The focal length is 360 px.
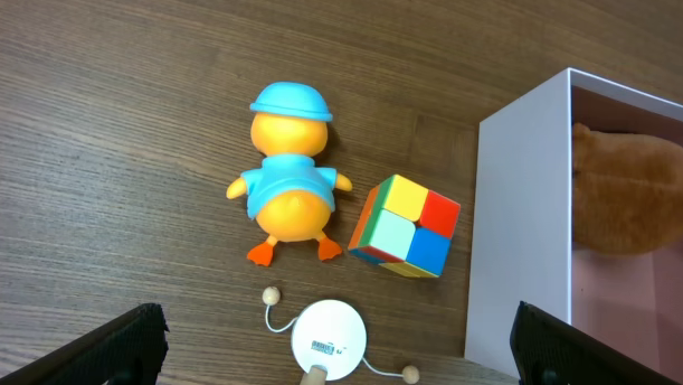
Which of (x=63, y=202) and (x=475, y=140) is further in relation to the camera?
(x=475, y=140)

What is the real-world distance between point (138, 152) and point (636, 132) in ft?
1.211

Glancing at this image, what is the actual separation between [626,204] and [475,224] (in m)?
0.104

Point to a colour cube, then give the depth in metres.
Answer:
(405,225), 0.222 metres

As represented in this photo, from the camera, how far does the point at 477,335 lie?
25.9 cm

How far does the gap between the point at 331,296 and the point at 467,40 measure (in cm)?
25.7

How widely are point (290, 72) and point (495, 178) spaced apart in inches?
7.05

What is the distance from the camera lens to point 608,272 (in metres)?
0.314

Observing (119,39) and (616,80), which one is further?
(616,80)

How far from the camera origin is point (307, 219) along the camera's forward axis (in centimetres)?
21.6

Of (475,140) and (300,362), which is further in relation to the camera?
(475,140)

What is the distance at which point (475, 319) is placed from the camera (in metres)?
0.266

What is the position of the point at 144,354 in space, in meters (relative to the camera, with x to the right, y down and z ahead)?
(-0.047, 0.038, 0.085)

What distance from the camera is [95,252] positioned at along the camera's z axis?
8.77 inches

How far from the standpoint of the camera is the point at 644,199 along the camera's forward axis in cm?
25.7

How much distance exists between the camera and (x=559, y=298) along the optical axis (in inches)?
7.81

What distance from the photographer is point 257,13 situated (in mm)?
286

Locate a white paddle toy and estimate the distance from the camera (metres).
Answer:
(330, 340), 0.236 metres

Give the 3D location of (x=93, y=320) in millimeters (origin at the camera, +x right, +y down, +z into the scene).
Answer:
(-149, 77, 215)
